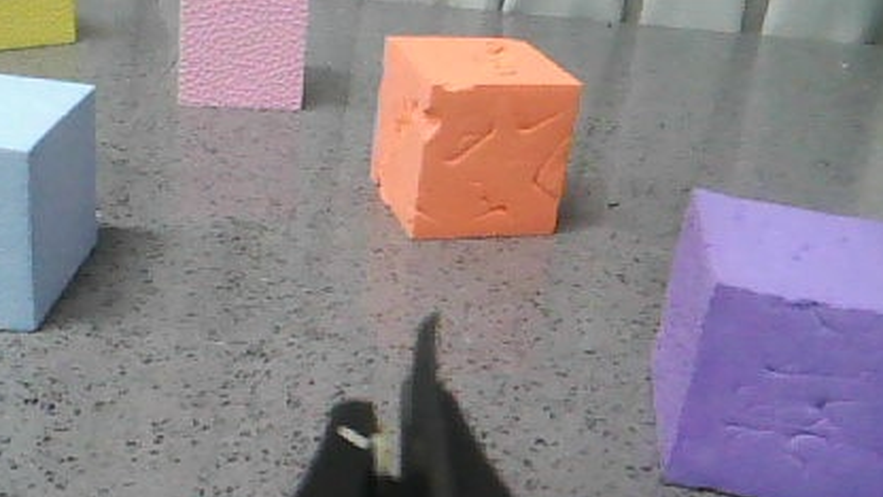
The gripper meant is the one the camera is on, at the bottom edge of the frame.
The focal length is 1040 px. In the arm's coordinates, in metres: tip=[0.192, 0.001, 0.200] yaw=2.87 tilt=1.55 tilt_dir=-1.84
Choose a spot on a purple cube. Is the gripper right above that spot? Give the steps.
Purple cube: at (805, 351)
Where the gripper would land: below the image
Error right in the image ≈ 0.099 m
Error up in the image ≈ 0.124 m
Image right, in the arm's axes = (cos(yaw), sin(yaw)) = (cos(2.87), sin(2.87)) = (-0.963, 0.268)
Image up, in the arm's axes = (-sin(yaw), cos(yaw)) = (-0.268, -0.963)
Move = error right · image right + error up · image up = 0.099 · (-0.963, 0.268) + 0.124 · (-0.268, -0.963) = (-0.129, -0.093) m
Goal = tip + move = (0.192, 0.001) + (-0.129, -0.093) = (0.063, -0.092) m
Distance to move = √((-0.129)² + (-0.093)²) = 0.159 m
Lined up (within 0.02 m)? 0.159 ≥ 0.02, so no
